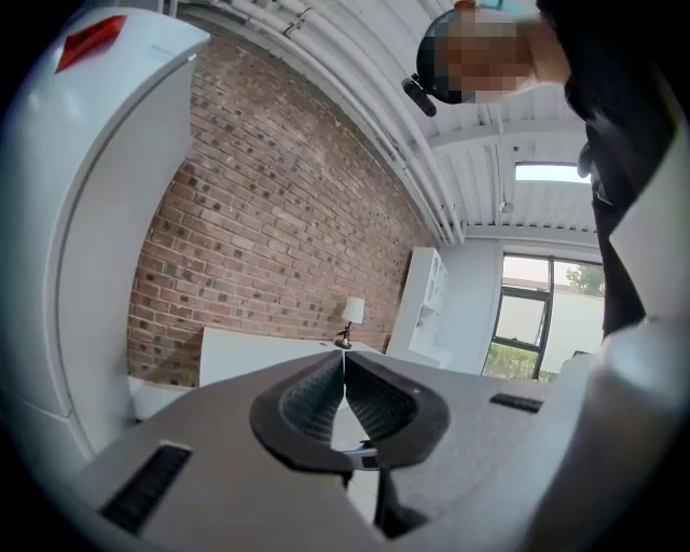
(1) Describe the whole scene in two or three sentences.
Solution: A wide, tilted fisheye view shows a room with a brick wall, a white ceiling with exposed pipes, and a window on the right. A lamp with a white shade stands near a white shelving unit by the wall. Dark gripper fingers are in the foreground, and a person in dark clothing with a blurred face is at the upper right.
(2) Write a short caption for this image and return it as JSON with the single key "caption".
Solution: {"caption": "Fisheye view past a dark gripper toward a brick wall, a lamp and a window"}
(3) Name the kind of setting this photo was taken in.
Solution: An indoor room
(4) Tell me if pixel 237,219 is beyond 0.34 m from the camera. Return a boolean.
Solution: True
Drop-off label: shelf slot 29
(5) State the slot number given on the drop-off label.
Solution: Slot 29
